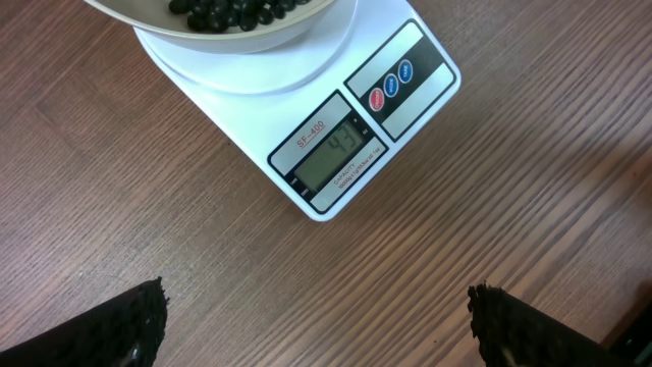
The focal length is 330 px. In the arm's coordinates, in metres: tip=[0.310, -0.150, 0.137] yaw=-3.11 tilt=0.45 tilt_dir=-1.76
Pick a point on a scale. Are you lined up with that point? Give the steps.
Scale: at (336, 153)
Spot straight below the gripper: (304, 225)
Offset right in the picture ≈ 0.022 m
Offset up in the picture ≈ 0.052 m
Picture right, in the arm's axes = (cos(yaw), sin(yaw)) = (cos(-3.11), sin(-3.11)) = (-1.000, -0.032)
Picture up, in the arm's axes = (-sin(yaw), cos(yaw)) = (0.032, -1.000)
Move = offset right × picture right + offset up × picture up = 0.022 × (-1.000, -0.032) + 0.052 × (0.032, -1.000) = (-0.020, -0.053) m
Target = tip + move = (0.310, -0.150) + (-0.020, -0.053) = (0.290, -0.203) m
Length of the move = √((-0.020)² + (-0.053)²) = 0.057 m
Lined up (within 0.02 m)? 0.057 ≥ 0.02, so no
